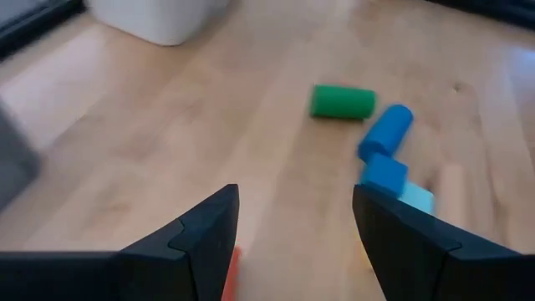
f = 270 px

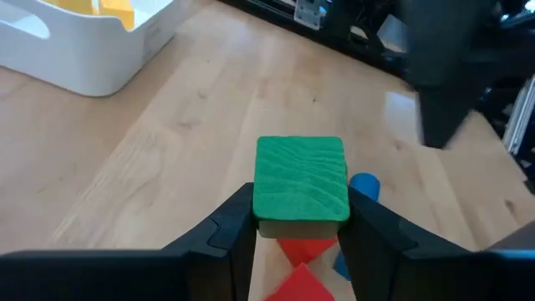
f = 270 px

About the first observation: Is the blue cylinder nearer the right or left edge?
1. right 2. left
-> 1.
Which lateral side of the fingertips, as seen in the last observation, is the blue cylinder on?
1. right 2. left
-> 1.
